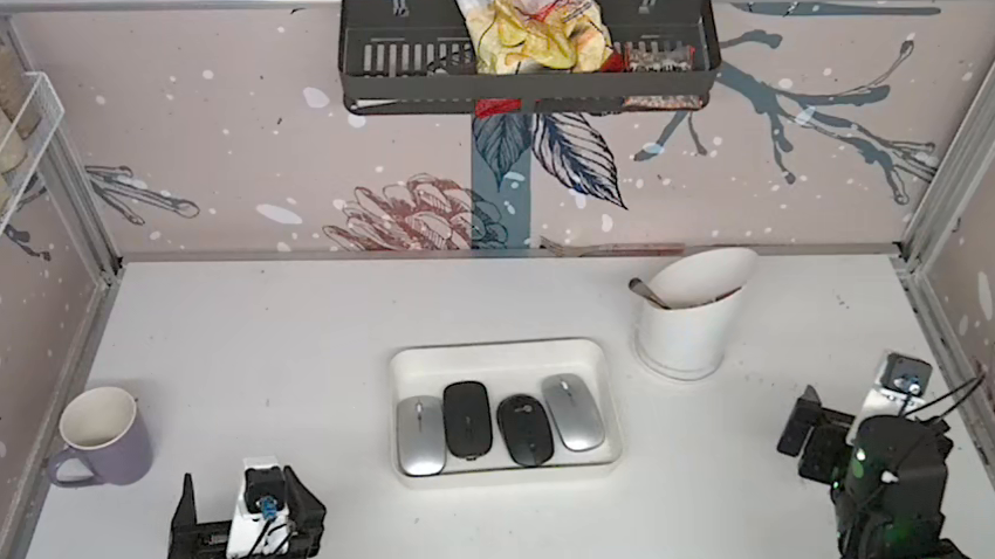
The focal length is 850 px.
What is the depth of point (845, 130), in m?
1.16
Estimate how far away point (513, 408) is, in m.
1.02
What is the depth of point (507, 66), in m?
0.88
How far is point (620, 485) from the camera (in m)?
0.99
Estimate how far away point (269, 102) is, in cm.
108.6
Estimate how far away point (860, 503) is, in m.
0.68
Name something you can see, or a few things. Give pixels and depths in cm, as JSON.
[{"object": "red Chuba chips bag", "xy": [532, 5], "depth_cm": 86.7}, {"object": "black hanging wire basket", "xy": [404, 52], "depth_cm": 95.0}]
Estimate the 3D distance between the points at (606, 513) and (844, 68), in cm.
63.9
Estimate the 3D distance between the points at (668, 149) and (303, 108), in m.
0.49
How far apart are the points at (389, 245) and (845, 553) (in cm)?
76.9
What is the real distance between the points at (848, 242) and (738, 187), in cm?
19.3
